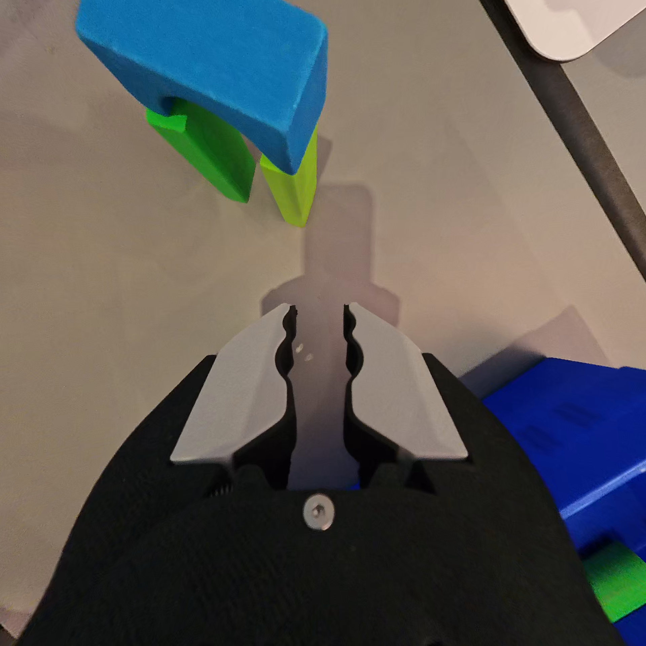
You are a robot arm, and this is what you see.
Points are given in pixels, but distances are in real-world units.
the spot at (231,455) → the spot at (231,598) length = 3 centimeters
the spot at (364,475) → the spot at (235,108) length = 22 centimeters
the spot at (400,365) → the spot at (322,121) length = 18 centimeters
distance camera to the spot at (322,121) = 19 centimeters
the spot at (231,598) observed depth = 4 centimeters
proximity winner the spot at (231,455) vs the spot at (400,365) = The spot at (231,455)
